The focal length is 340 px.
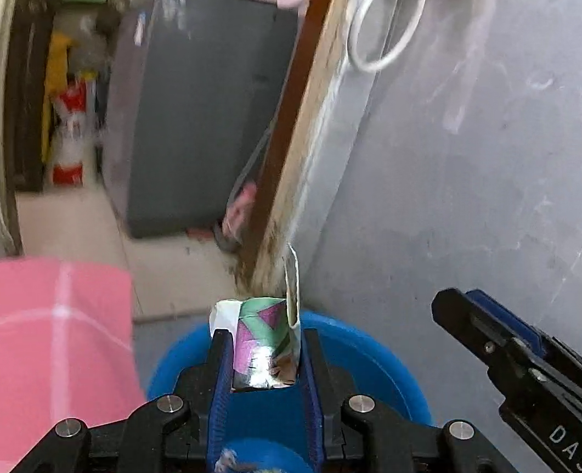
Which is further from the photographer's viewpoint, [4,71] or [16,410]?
[4,71]

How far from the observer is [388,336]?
77.3 cm

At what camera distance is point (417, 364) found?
69.7cm

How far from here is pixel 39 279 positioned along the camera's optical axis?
198mm

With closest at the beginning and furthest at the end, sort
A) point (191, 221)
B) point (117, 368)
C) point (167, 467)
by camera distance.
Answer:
1. point (167, 467)
2. point (117, 368)
3. point (191, 221)

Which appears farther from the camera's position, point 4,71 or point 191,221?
point 191,221

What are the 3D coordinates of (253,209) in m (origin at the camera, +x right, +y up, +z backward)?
(-0.108, 0.079, -0.975)

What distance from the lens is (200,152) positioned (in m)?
1.05

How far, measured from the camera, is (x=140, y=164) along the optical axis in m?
0.94

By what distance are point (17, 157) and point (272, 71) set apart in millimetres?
1071

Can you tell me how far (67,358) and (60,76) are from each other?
56.67 inches

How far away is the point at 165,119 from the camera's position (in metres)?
0.91

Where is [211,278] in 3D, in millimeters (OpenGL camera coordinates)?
(-252, -133, -1046)

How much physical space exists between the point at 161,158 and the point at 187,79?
26.1cm

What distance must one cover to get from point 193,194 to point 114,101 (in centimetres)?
49.1

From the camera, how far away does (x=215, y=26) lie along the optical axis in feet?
2.74

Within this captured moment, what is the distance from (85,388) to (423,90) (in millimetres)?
766

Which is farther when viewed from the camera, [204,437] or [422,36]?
[422,36]

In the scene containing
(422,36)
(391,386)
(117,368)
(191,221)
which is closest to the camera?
(117,368)

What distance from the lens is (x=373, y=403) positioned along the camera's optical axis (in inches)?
3.13

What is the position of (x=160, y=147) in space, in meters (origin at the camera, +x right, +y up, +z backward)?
(-0.394, 0.277, -0.952)

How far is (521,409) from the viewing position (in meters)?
0.07

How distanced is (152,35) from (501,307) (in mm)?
963
